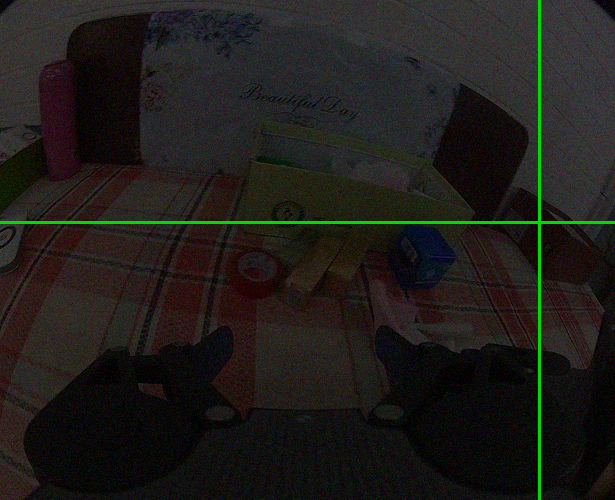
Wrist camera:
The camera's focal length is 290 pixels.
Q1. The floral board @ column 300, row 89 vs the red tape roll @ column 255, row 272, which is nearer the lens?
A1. red tape roll

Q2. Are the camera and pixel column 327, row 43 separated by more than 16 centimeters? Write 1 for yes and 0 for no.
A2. 1

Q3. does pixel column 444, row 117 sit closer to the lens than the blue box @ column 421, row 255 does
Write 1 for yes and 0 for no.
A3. 0

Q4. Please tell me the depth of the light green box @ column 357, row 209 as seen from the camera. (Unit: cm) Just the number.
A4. 30

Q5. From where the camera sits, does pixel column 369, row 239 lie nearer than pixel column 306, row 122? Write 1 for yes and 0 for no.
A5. 1

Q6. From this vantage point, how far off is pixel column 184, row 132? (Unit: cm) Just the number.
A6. 37

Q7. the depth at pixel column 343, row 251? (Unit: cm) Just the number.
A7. 28

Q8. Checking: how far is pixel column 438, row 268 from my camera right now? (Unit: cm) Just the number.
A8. 29

